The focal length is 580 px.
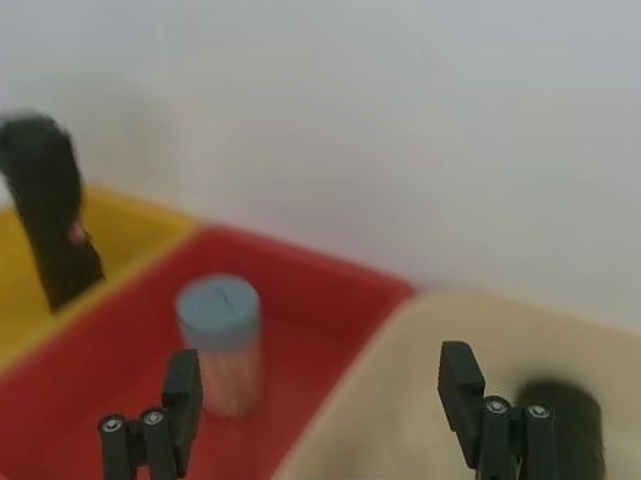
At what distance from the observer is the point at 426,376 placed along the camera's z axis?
1.040ft

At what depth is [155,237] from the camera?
419 mm

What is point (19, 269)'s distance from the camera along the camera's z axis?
0.432 metres

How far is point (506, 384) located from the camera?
12.10 inches
